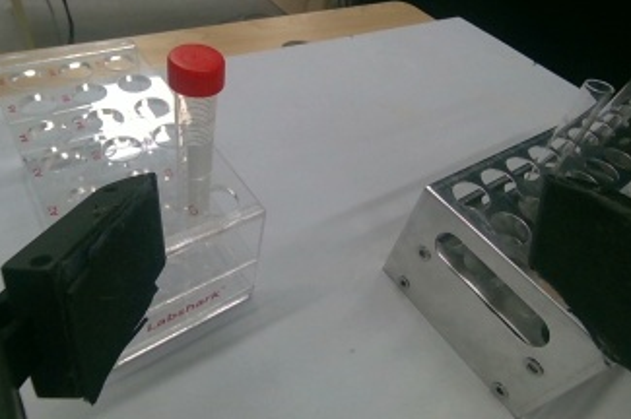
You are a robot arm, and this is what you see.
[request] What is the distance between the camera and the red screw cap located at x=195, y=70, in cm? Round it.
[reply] 15cm
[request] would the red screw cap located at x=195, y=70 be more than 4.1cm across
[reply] nope
